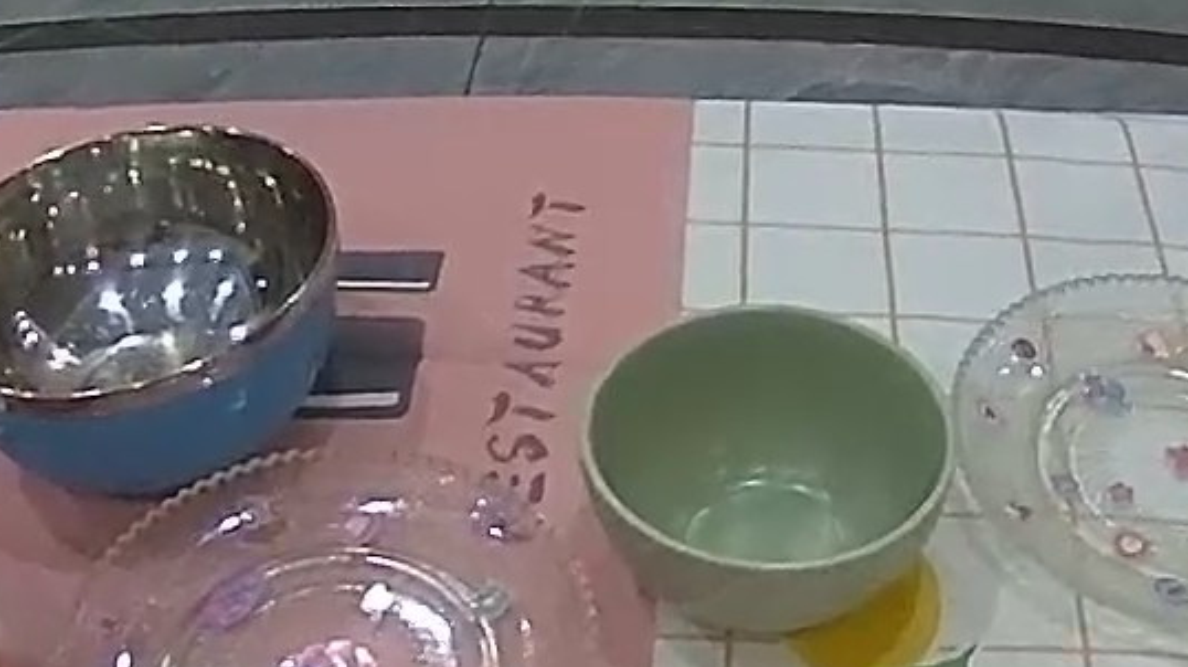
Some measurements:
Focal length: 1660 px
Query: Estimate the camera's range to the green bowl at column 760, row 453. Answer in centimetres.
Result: It's about 47.0 centimetres away.
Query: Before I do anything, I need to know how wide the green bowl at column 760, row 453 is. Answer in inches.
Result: I'd say 3.8 inches.
